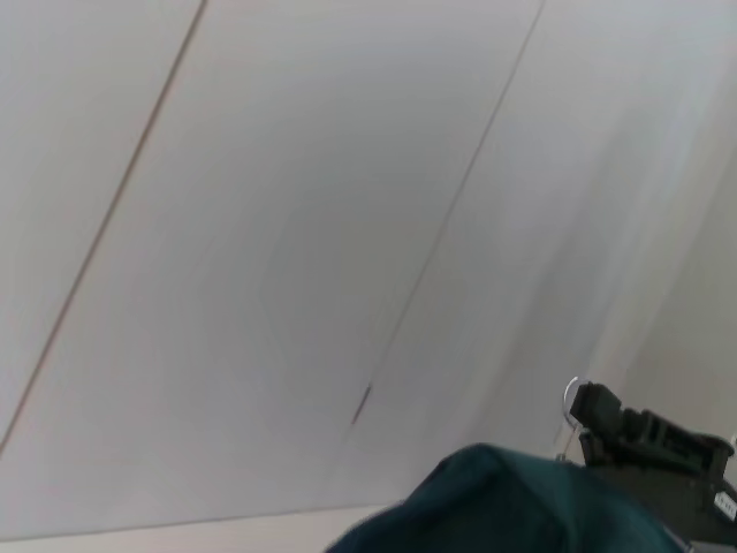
The estimated depth of the point at <268, 377> from the camera is 59 cm.
The z-distance from the camera to the point at <547, 257> is 96 cm.
From the camera's viewpoint, the closer of the point at <119, 401> and the point at <272, 445> is the point at <119, 401>.
Between the point at <675, 389> and the point at <119, 401>, the distance is 131 cm.
distance from the point at <272, 445> to the point at <268, 377> is roughly 8 cm
The camera's distance to the point at <675, 389> comes out to 148 cm.
From the camera, the point at <561, 165> is more distant than the point at <112, 356> by 43 cm.
